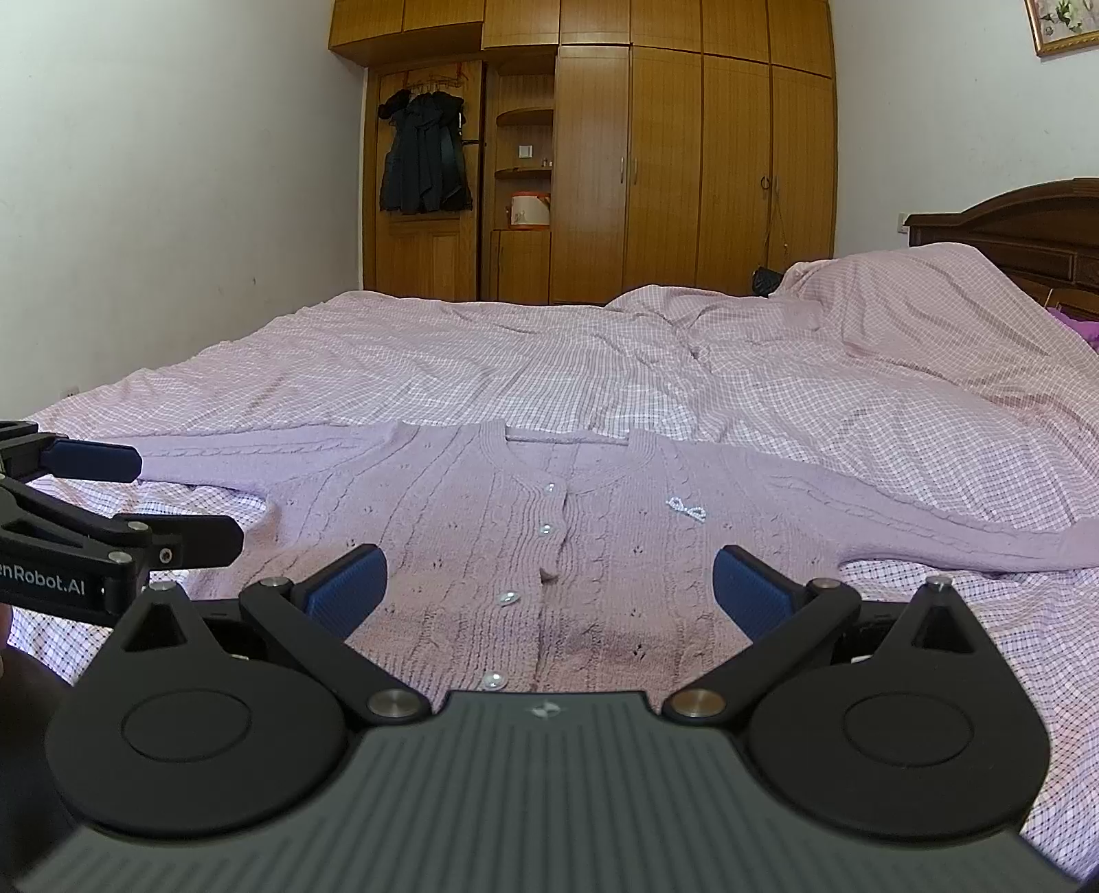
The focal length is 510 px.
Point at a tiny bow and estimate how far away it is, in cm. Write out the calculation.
Position in the image: (685, 509)
Endpoints: (667, 499), (706, 517)
Apparent size = √((706 - 667)² + (517 - 499)²) = 43 px
Physical size ≈ 4.0 cm
Depth = focal length · physical size / apparent size = 510 · 4.0 / 43 = 47.4 cm
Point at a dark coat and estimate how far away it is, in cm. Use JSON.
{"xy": [423, 155], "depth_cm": 319.7}
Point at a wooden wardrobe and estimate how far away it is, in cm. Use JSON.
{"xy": [694, 152], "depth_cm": 263.6}
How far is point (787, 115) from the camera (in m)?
2.467
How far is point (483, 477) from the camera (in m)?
0.499
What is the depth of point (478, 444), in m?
0.572
